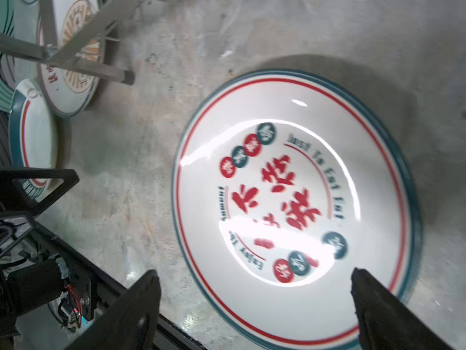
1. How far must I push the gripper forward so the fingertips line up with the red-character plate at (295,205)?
Depth-wise, along the approach, the red-character plate at (295,205) lies in front of the fingers by 83 mm.
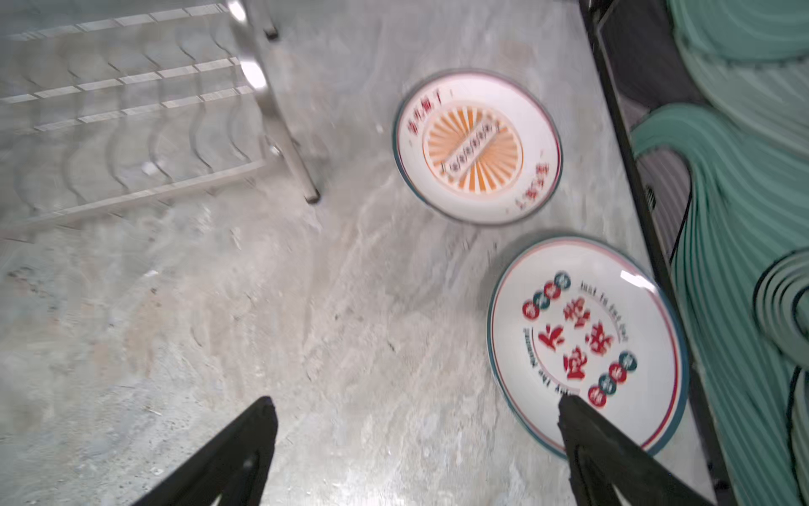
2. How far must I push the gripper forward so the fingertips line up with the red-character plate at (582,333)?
Depth-wise, along the approach, the red-character plate at (582,333) lies in front of the fingers by 163 mm.
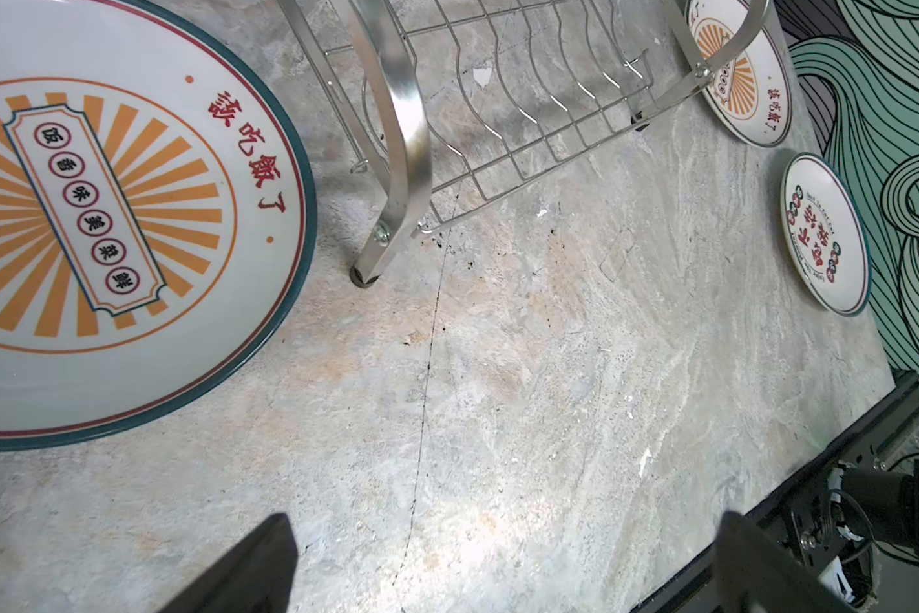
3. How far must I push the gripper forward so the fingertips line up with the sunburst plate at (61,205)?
Depth-wise, along the approach, the sunburst plate at (61,205) lies in front of the fingers by 139 mm.
